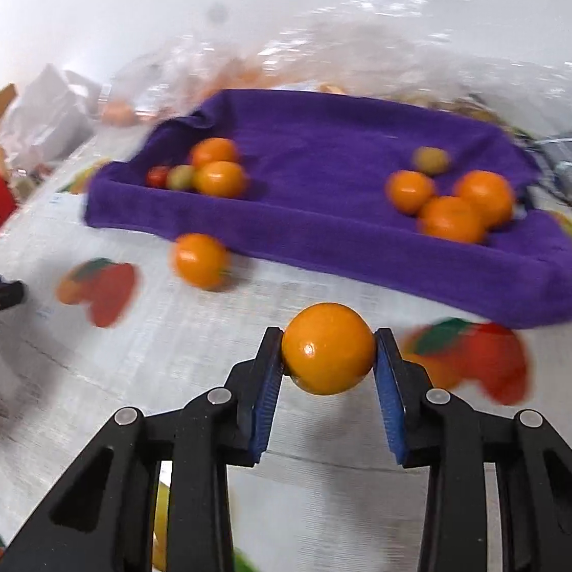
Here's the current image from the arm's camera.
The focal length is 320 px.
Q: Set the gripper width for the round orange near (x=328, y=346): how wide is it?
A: 0.032 meters.
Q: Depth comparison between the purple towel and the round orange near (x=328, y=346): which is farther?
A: The purple towel.
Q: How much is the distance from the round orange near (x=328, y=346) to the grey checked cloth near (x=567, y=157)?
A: 0.325 meters.
